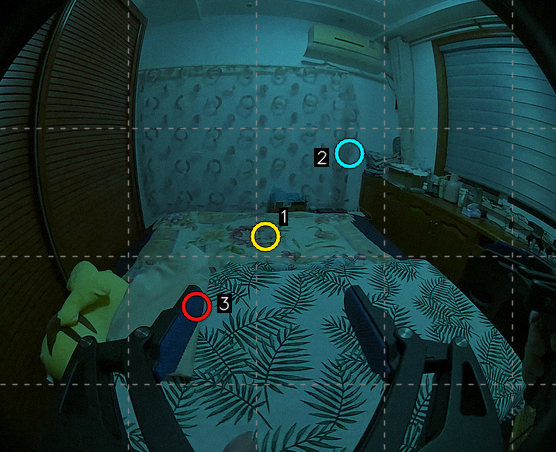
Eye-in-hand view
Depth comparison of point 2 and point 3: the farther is point 2.
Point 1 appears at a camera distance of 1.19 metres.
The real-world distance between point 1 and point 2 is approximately 1.45 metres.
